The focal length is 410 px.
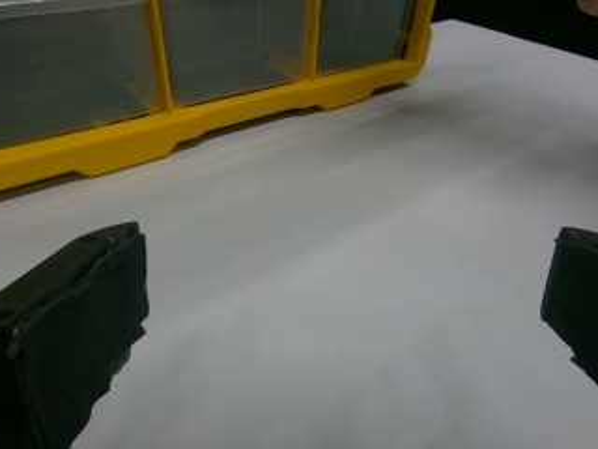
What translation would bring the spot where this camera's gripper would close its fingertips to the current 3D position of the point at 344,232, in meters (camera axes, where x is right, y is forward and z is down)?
(0.013, 0.111, -0.002)

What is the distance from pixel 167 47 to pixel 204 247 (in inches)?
5.12

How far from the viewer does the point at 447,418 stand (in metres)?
0.148

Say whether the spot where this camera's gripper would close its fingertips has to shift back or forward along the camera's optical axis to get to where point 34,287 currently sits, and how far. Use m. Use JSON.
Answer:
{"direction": "back", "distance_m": 0.047}

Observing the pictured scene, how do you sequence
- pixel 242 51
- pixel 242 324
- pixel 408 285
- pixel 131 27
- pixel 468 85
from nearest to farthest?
pixel 242 324
pixel 408 285
pixel 131 27
pixel 242 51
pixel 468 85

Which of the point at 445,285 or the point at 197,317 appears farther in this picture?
the point at 445,285

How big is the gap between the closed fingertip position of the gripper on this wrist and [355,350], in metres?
0.072

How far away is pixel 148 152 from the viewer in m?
0.261

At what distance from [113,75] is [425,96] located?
0.276m

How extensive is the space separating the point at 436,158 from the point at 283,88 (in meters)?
0.127

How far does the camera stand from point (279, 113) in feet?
1.094

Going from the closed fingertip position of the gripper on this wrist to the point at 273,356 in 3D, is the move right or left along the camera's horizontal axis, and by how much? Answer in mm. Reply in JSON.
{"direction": "left", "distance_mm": 22}

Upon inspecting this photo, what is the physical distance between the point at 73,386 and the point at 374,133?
288 millimetres

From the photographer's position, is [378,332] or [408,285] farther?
[408,285]

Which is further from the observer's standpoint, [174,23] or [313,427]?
[174,23]

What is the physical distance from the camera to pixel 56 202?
0.740 ft

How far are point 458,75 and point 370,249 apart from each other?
31.6 cm

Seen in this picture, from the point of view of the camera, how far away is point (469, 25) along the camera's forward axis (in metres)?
0.624

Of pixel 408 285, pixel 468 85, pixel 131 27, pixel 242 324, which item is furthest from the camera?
pixel 468 85

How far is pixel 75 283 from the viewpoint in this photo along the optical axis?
69 mm

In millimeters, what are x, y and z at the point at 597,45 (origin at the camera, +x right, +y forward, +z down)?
(392, 522, -235)

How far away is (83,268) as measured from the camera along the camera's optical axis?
0.235 feet

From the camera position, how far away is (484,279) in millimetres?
203

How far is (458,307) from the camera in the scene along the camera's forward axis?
188 millimetres

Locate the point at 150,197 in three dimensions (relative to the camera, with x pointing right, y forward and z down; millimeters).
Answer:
(-86, 236, -16)

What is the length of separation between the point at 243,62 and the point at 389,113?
0.443ft

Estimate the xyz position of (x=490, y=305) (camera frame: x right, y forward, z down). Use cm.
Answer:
(9.1, 19.0, 3.9)
